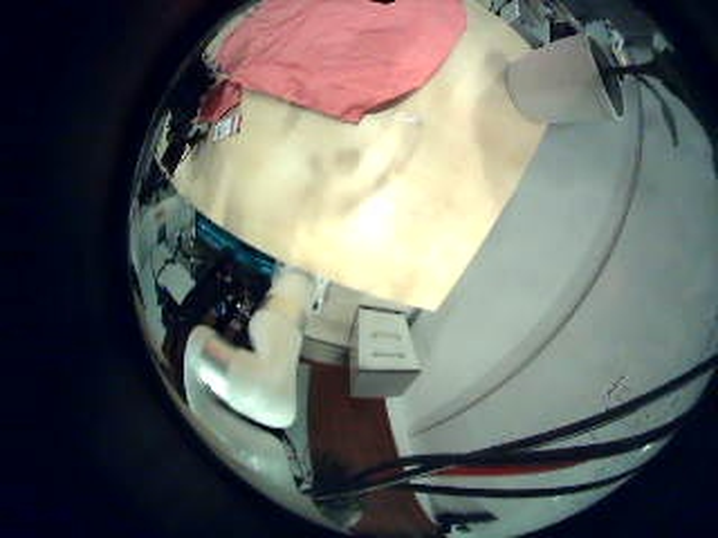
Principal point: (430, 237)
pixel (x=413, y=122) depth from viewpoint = 25.9 cm
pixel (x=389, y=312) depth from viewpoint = 122.6 cm
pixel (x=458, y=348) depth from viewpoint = 81.9 cm
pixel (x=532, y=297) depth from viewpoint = 62.8 cm
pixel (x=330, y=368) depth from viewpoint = 105.0 cm
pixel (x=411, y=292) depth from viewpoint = 38.8 cm
